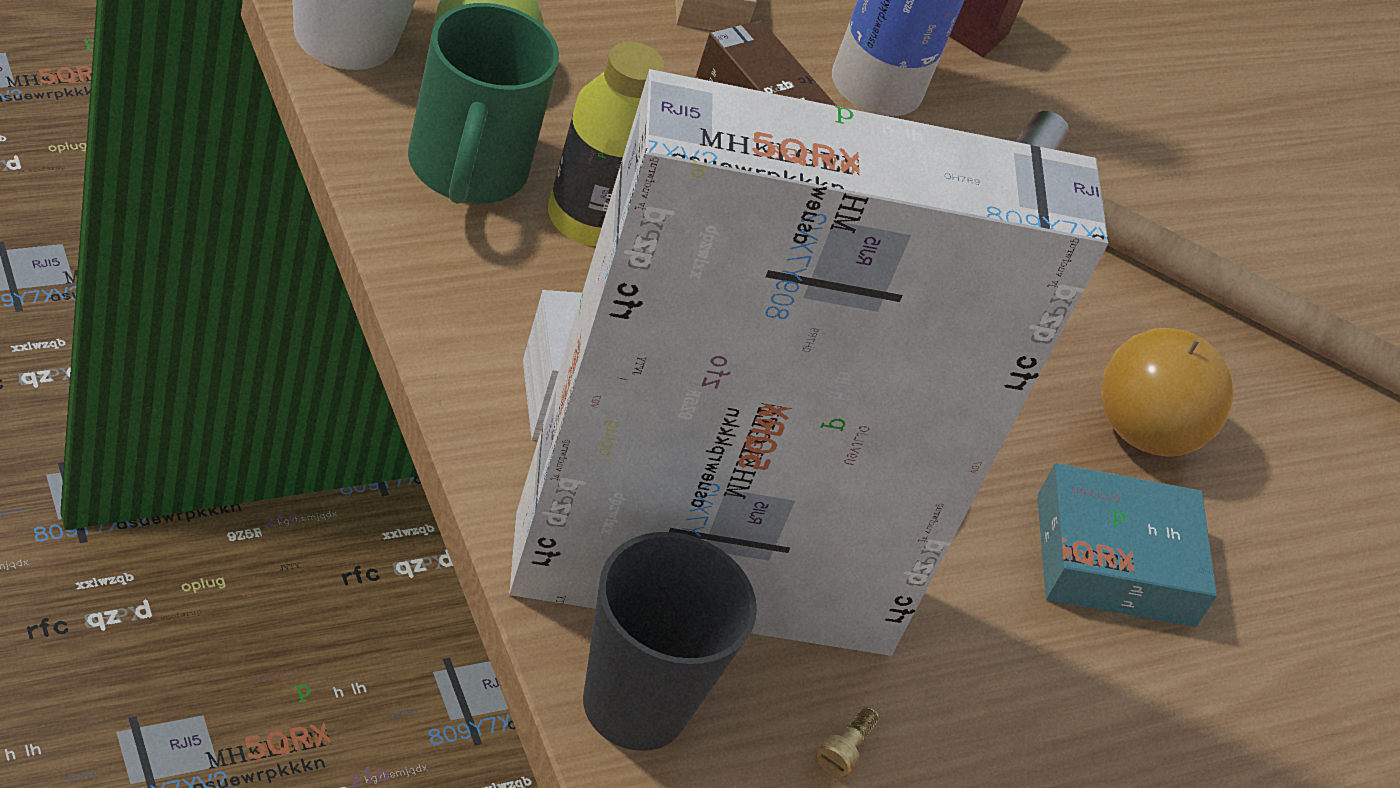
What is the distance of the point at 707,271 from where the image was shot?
985mm

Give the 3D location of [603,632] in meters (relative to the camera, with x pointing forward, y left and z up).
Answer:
(1.060, 0.043, -0.107)

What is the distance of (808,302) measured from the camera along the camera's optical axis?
998 millimetres

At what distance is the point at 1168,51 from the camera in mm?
1580

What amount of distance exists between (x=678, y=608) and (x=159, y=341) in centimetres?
103.6

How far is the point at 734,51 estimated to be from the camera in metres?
1.330

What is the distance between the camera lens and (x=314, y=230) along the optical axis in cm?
200.0

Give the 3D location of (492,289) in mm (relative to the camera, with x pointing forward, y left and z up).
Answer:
(1286, 113, 57)

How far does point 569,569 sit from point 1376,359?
21.18 inches

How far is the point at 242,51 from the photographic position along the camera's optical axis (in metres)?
1.814

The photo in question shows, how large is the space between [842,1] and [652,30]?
0.141m

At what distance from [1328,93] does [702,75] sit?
19.11 inches

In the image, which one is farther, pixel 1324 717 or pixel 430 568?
pixel 430 568

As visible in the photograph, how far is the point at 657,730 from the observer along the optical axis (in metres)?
1.097

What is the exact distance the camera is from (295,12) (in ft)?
4.471

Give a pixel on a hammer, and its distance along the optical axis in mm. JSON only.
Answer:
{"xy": [1233, 280], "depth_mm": 1405}

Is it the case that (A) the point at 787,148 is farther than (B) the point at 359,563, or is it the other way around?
(B) the point at 359,563

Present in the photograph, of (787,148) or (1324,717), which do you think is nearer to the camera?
(787,148)

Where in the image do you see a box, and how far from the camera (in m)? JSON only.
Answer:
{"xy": [802, 350], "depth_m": 1.020}
